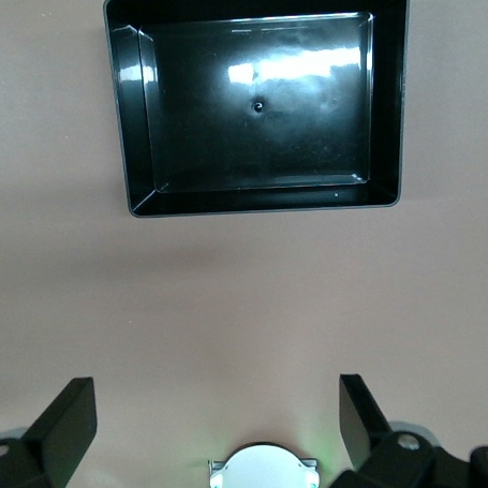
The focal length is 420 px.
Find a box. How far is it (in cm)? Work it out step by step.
Location: (386, 102)
Opposite edges: (118, 108), (403, 91)
Apparent size = √((403 − 118)² + (108 − 91)²) = 286 px
Actual size ≈ 32.4 cm
Depth = focal length × actual size ÷ apparent size = 420 × 32.4 ÷ 286 = 47.6 cm
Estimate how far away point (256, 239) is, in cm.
59.9
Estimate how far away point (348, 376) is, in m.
0.143
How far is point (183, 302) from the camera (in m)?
0.630
